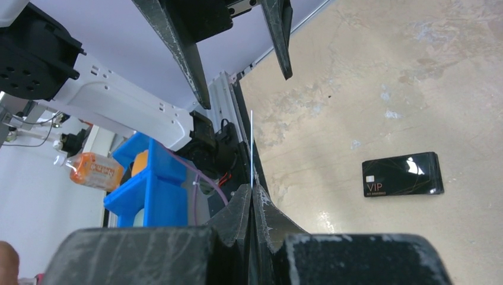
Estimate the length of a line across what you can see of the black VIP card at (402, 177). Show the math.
Physical size ≈ 5.2 cm
Edge pixels: (401, 156), (404, 194)
Size in the image = √((404 - 401)² + (194 - 156)²) = 38 px
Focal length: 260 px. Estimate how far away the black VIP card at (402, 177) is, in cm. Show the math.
Depth = focal length × physical size / size in the image = 260 × 5.2 / 38 = 35.6 cm
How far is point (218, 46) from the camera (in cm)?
67.9
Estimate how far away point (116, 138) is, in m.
1.200
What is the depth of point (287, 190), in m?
0.466
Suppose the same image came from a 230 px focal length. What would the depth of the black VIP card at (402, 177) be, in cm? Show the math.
Depth = focal length × physical size / size in the image = 230 × 5.2 / 38 = 31.5 cm
